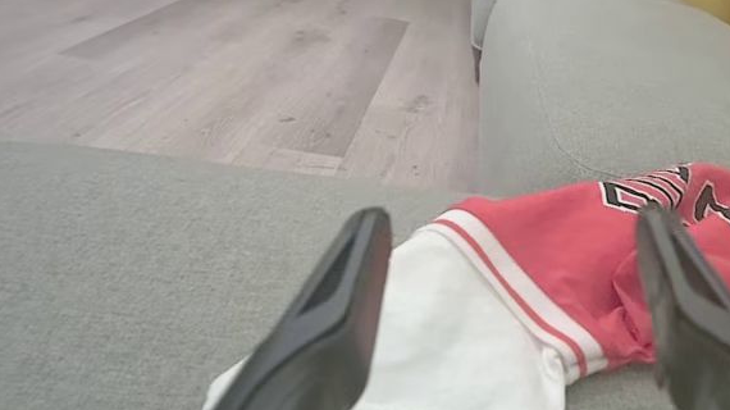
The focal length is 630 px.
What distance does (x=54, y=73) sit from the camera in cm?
148.2

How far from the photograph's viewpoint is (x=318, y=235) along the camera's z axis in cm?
33.3

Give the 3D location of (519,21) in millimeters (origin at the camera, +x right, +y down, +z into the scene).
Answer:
(278, -335, 1102)

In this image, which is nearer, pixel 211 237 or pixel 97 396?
pixel 97 396

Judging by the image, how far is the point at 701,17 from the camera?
1219 millimetres

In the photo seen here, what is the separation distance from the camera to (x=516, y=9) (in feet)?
3.893

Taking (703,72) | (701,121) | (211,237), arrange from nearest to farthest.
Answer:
1. (211,237)
2. (701,121)
3. (703,72)

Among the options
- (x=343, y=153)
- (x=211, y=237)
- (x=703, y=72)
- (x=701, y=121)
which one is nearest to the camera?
(x=211, y=237)

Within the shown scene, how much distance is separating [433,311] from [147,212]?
0.579 feet

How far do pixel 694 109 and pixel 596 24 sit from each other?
0.383 meters

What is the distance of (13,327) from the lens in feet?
0.872

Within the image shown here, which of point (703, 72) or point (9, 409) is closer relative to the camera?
point (9, 409)

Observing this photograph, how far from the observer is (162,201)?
0.358 m

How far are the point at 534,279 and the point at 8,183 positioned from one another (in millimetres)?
276

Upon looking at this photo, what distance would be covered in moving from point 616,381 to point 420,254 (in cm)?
9.5

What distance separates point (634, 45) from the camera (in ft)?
2.769

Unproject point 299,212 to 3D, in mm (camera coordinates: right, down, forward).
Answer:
(-33, 4, 357)

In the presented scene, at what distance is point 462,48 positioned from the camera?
2039mm

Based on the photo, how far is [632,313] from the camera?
251mm

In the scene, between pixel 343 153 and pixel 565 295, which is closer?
pixel 565 295

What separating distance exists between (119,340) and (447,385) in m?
0.127

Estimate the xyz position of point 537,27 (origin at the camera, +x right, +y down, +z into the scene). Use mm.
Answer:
(280, -292, 990)

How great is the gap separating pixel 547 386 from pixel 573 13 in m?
0.955
